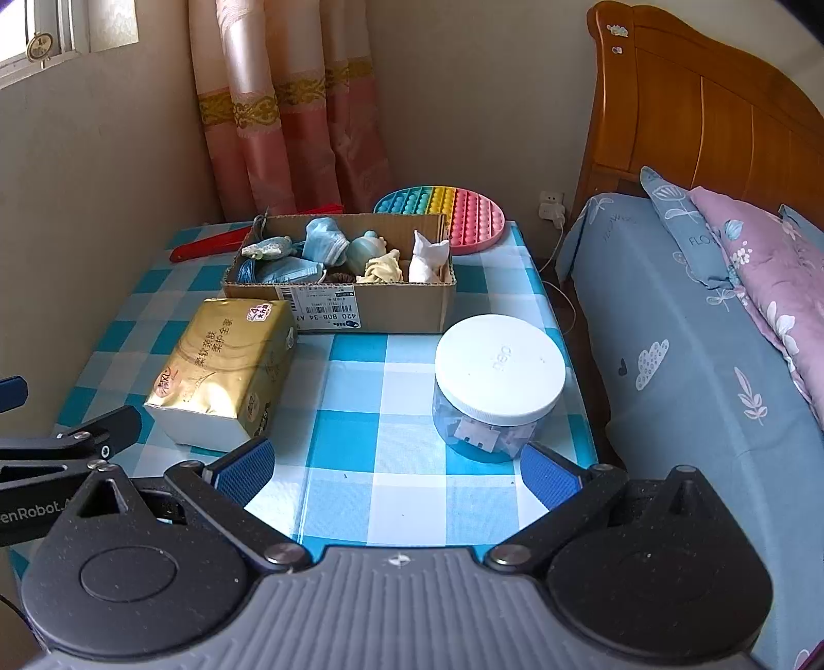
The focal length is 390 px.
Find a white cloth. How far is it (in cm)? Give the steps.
Pixel: (428, 255)
Edges: (412, 256), (446, 261)
Size in pixels = sqrt((446 - 412)^2 + (261 - 256)^2) = 34 px
Actual size ≈ 3.4 cm
Depth = focal length * actual size / size in pixels = 390 * 3.4 / 34 = 39.0 cm
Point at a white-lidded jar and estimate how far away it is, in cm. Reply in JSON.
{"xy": [497, 382], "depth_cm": 25.8}
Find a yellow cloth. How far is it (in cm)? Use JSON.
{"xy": [382, 269], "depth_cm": 38.0}
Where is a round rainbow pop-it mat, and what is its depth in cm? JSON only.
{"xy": [475, 221], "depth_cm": 52.7}
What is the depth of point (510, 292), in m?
0.436
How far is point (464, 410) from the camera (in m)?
0.255
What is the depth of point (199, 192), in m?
0.614
